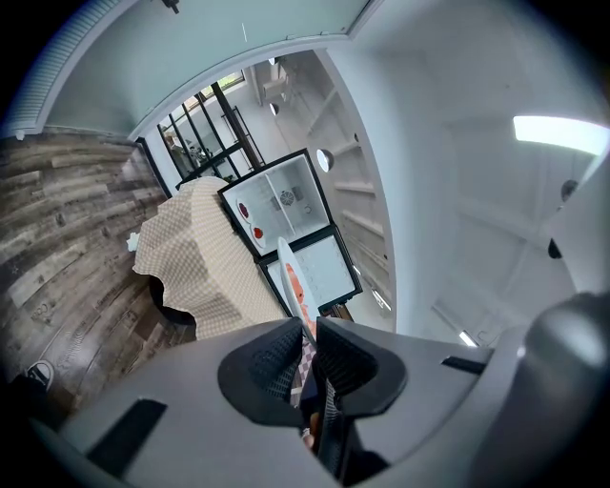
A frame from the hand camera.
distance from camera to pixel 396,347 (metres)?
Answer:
Somewhere near 0.055 m.
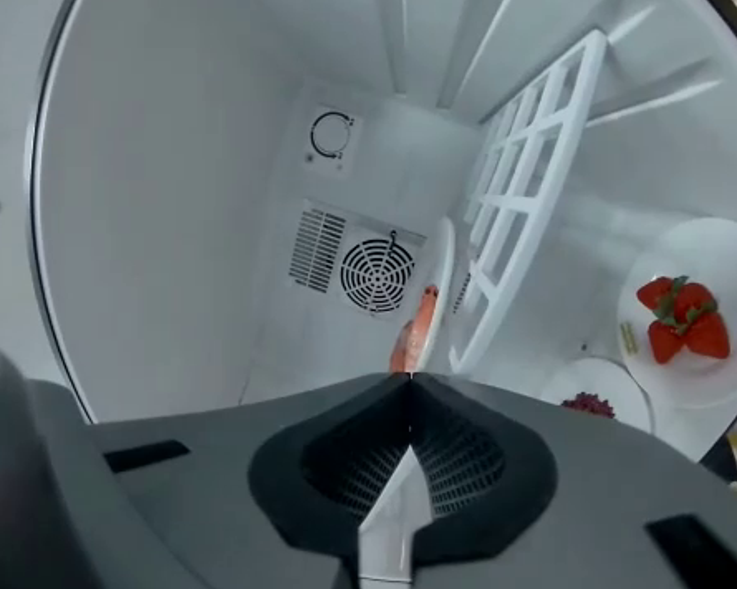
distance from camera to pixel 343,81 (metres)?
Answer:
Somewhere near 0.178 m.
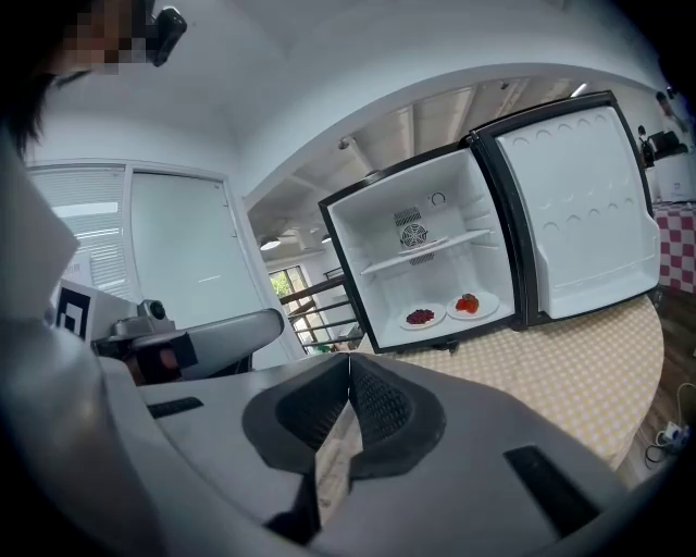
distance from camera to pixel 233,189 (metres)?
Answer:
Somewhere near 1.389 m.
